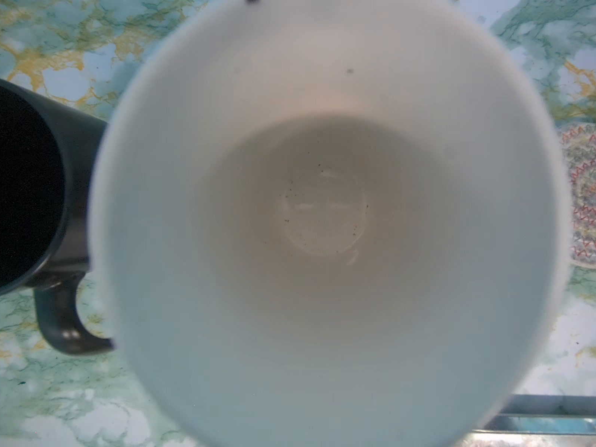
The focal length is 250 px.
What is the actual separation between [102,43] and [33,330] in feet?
0.72

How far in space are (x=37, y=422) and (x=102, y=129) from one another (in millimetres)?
235

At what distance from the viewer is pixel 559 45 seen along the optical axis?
0.17 m

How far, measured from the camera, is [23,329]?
0.734 feet

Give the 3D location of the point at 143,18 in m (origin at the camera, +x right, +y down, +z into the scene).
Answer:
(-0.125, -0.156, 0.206)

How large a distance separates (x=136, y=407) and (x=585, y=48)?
444 millimetres

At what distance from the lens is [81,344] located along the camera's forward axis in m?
0.13

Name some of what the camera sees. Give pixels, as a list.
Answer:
- black cup [2, 185]

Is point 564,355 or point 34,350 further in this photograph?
point 34,350

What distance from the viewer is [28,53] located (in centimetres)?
21.6

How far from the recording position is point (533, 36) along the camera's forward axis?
17.5 centimetres

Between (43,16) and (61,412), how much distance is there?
29.4 cm

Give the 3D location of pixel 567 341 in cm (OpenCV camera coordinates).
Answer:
(20.9, 8.6, 18.1)

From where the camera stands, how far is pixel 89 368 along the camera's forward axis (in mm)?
219

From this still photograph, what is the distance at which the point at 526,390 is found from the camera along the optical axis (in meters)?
0.19

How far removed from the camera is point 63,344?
129 millimetres

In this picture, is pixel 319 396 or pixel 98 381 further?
pixel 98 381

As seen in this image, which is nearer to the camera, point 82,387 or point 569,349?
point 569,349
